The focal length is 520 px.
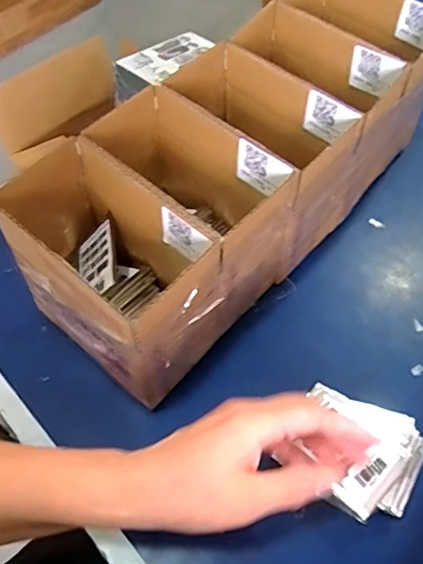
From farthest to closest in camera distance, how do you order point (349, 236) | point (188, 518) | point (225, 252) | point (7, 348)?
point (349, 236)
point (7, 348)
point (225, 252)
point (188, 518)

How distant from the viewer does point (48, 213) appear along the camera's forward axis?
41.1 centimetres

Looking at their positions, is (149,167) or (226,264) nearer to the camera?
(226,264)

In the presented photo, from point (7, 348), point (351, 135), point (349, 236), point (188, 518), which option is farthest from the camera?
point (349, 236)

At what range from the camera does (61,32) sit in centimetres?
221.3

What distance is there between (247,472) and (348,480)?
0.405 ft

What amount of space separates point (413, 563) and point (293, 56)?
1.530 feet

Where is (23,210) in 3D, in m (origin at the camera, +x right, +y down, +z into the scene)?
(-0.140, -0.053, 0.390)

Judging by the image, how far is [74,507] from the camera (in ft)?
0.946

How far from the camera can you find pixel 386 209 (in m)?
0.561

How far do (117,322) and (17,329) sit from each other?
0.640 feet

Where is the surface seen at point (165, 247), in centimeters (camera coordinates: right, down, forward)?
(-4.0, -3.0, 45.8)

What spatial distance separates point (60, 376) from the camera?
0.457 meters

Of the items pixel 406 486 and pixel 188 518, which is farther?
pixel 406 486

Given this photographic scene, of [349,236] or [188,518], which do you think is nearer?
[188,518]

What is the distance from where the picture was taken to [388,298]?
49.9 cm

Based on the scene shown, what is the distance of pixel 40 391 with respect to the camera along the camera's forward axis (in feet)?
1.480

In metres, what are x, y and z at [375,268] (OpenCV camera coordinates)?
(0.164, -0.014, 0.519)

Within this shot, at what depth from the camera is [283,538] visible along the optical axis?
1.255 ft

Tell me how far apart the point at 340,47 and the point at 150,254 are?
28.7cm

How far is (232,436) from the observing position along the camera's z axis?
0.290 metres

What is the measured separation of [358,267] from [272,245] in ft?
0.450

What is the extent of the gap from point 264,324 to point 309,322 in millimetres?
42
